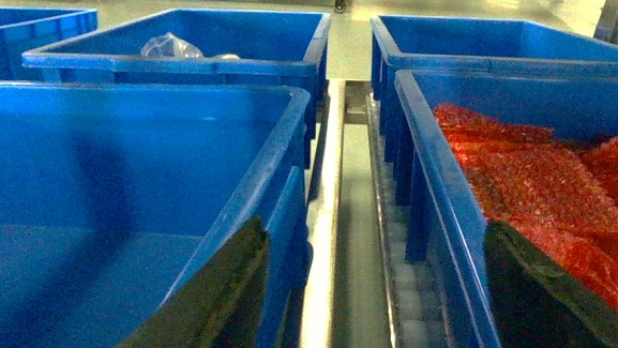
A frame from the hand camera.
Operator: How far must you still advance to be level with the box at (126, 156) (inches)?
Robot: 10.2 inches
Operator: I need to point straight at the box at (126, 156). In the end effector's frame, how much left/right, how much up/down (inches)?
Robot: 8.4 inches to the left and 6.1 inches down
